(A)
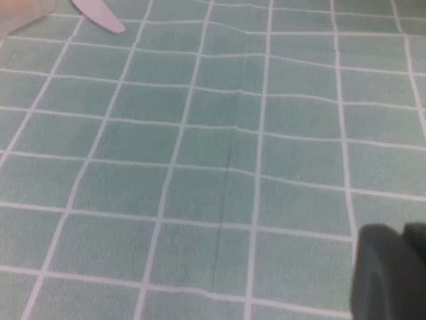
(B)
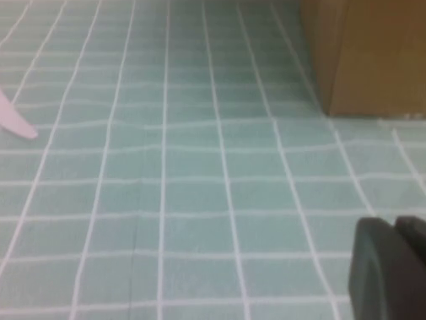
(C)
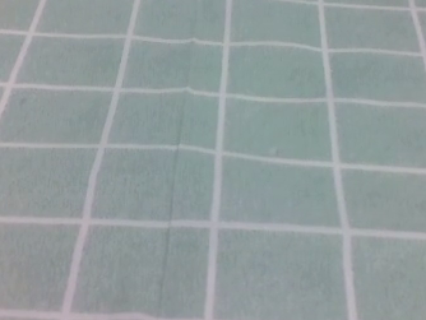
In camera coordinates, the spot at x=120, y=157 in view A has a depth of 32.4 cm.
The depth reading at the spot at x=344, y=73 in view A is 39.3 cm.
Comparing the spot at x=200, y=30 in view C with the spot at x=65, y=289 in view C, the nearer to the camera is the spot at x=65, y=289 in view C.
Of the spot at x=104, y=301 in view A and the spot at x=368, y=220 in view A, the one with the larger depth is the spot at x=368, y=220 in view A.
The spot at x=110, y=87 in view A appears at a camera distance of 37.5 cm.
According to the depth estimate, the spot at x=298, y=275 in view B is 30.4 cm from the camera.
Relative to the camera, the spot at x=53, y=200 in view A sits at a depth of 29.8 cm.
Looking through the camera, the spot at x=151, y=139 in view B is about 42.4 cm away.
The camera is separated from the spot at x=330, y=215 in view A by 29.7 cm.
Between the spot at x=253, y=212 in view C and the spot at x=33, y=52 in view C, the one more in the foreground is the spot at x=253, y=212 in view C.
